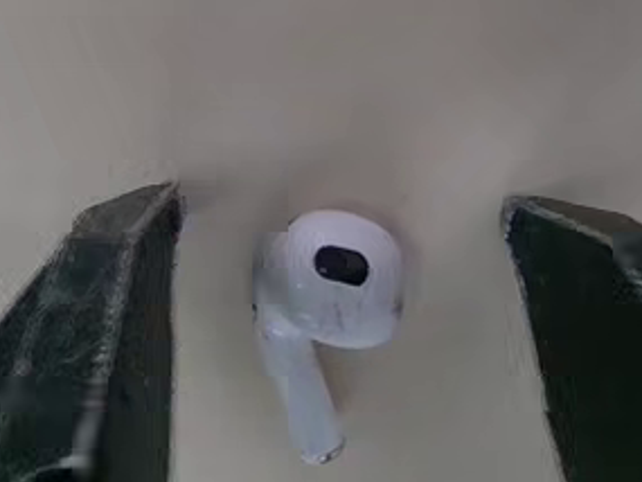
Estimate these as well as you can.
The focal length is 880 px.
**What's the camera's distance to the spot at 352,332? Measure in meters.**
0.106m

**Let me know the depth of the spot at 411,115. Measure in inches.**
4.1in

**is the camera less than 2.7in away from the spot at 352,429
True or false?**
False

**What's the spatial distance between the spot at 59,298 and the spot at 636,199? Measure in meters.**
0.068m

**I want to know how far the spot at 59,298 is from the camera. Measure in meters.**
0.075m

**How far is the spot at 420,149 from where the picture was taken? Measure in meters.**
0.106m

